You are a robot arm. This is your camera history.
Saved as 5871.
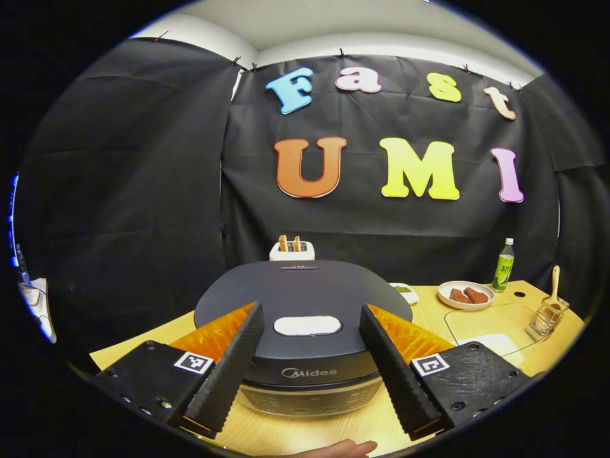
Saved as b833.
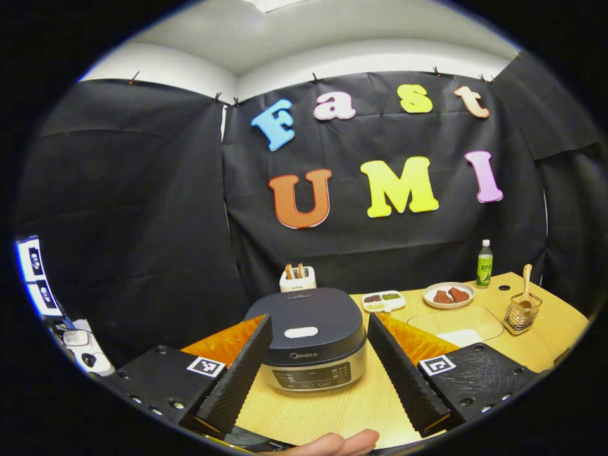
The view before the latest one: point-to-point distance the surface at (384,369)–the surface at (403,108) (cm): 99.5
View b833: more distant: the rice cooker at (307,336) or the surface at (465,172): surface at (465,172)
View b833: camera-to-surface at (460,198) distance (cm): 69.9
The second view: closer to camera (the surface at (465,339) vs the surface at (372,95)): surface at (465,339)
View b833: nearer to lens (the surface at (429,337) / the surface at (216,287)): surface at (429,337)
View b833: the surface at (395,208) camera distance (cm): 83.4
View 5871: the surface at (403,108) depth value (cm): 67.2
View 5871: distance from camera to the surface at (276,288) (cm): 20.7
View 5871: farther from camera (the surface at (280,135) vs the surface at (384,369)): surface at (280,135)
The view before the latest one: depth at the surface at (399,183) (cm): 72.1
